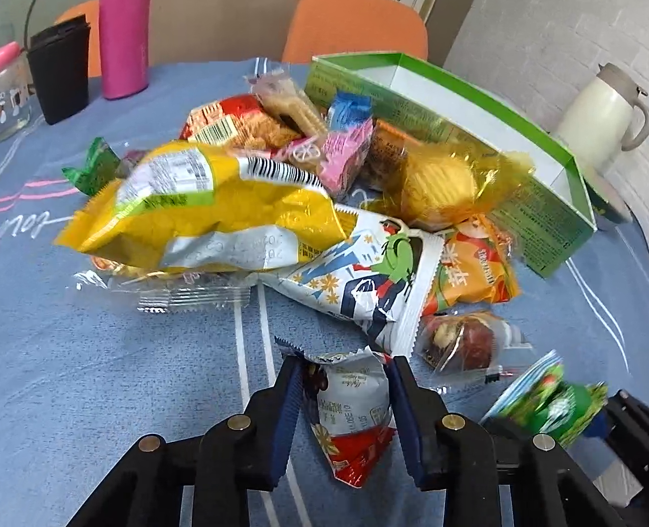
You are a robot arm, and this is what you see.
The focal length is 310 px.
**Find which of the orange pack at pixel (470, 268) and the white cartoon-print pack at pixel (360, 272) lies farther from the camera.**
That would be the orange pack.

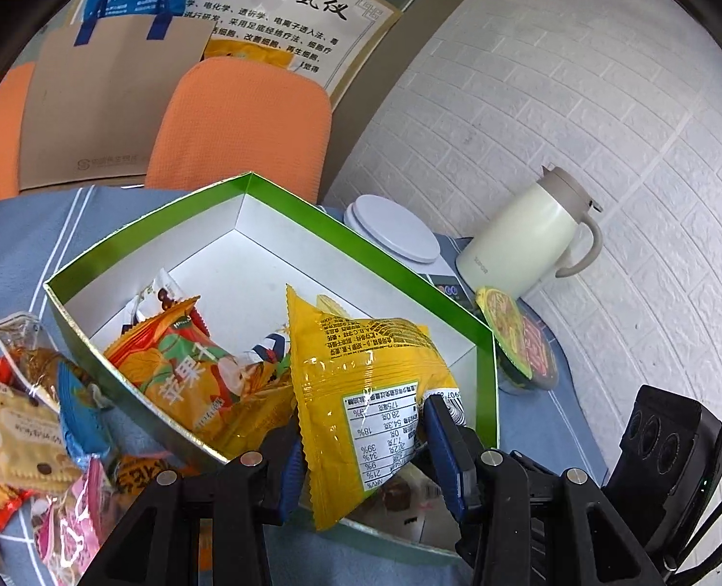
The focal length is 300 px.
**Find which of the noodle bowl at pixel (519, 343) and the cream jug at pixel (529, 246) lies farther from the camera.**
That would be the cream jug.

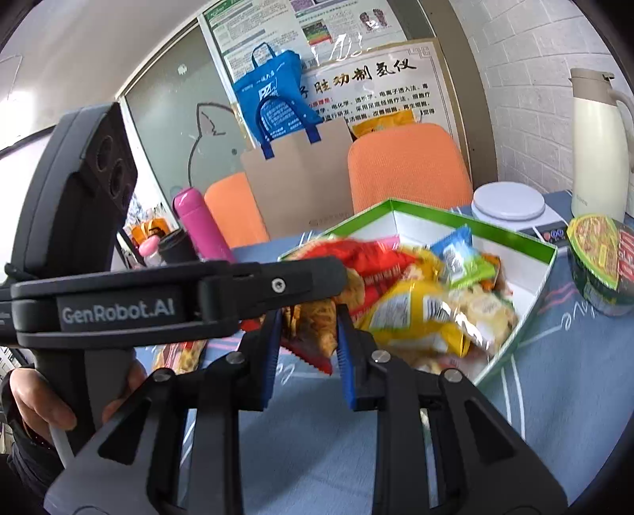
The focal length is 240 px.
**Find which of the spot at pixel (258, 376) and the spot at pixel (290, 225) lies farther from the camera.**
That would be the spot at pixel (290, 225).

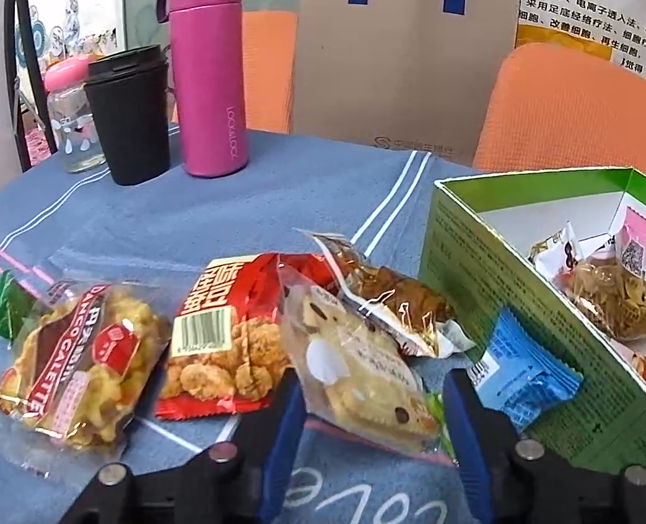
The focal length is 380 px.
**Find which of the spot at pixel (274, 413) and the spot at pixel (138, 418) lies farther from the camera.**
That would be the spot at pixel (138, 418).

